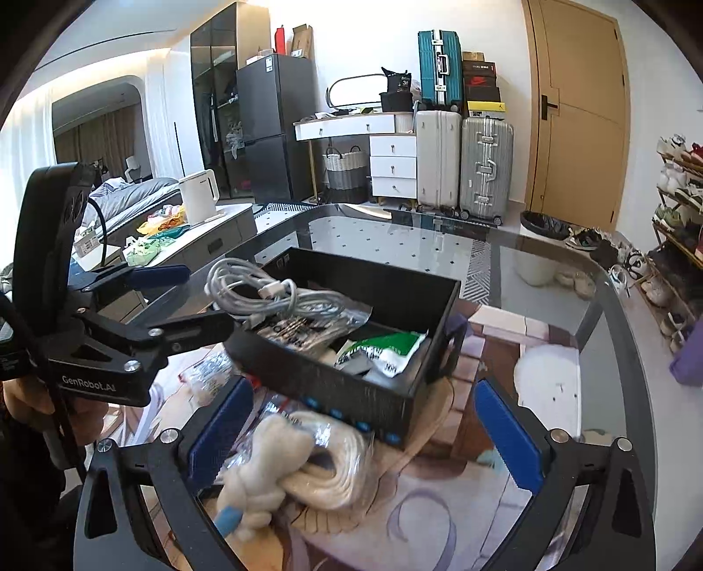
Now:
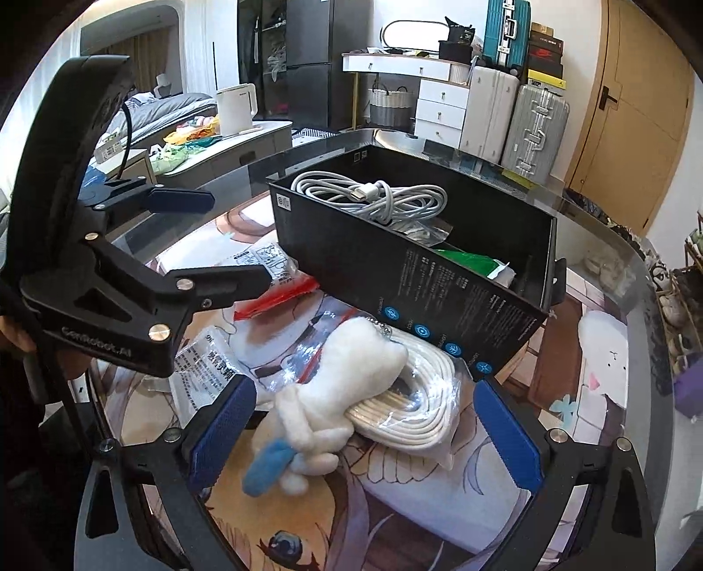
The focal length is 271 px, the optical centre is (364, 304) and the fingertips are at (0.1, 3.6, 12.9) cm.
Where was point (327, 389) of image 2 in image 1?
[256, 468]
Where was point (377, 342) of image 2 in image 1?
[287, 432]
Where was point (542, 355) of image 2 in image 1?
[468, 411]
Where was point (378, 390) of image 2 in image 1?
[295, 466]
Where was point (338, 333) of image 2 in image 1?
[260, 426]
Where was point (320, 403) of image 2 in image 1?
[253, 478]
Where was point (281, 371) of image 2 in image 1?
[236, 454]
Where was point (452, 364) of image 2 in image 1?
[361, 439]
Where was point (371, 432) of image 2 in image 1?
[299, 496]
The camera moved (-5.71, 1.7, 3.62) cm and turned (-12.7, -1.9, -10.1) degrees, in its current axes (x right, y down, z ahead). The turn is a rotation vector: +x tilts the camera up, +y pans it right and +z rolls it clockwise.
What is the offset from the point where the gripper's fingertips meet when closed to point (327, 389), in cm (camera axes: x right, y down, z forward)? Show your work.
Match in image 1: (256, 468)
Lens distortion: too large to triangulate
Depth ≈ 11.5 cm
Right of the camera ≈ -1.7 cm
Down from the camera ≈ 3.8 cm
From the fingertips = (right, down, depth) − fingertips = (-1.7, 3.8, 11.5) − (0.1, 3.6, 12.9) = (-1.8, 0.2, -1.4) cm
Between the fingers? yes
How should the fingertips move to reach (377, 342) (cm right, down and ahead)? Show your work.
Match in image 1: (287, 432)
Lens distortion: too large to triangulate
Depth ≈ 12.3 cm
Right of the camera = (x − centre x) × depth ÷ focal length = (377 − 364) × 12.3 ÷ 271 = 0.6 cm
Down from the camera = (y − centre y) × depth ÷ focal length = (342 − 304) × 12.3 ÷ 271 = 1.7 cm
From the fingertips = (right, down, depth) − fingertips = (0.6, 1.7, 12.3) − (0.1, 3.6, 12.9) = (0.5, -1.9, -0.6) cm
Between the fingers? no
